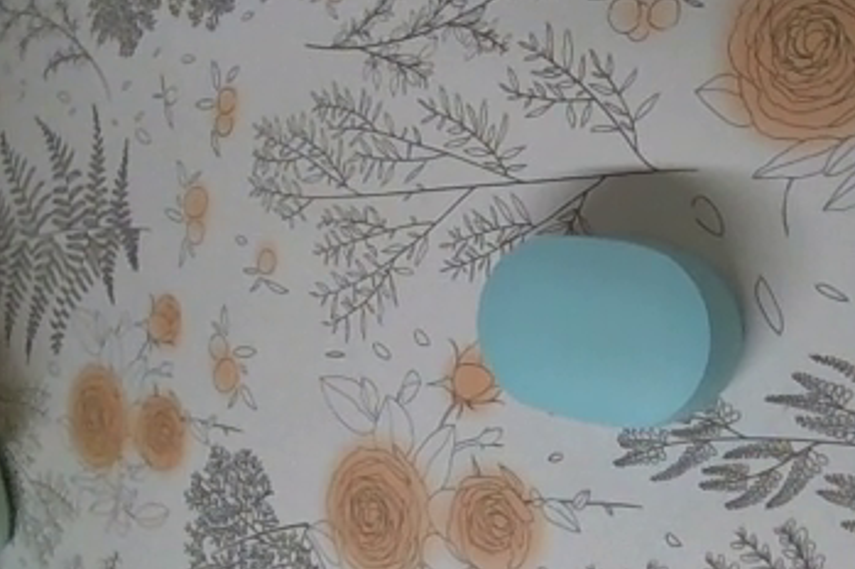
[request] Measure the width of the blue case from the image.
[reply] 0.040 m
[request] How far off is the blue case from whoever took this picture?
[reply] 0.204 m
[request] What is the length of the blue case at its widest or tallest, whichever is longer?
[reply] 0.059 m
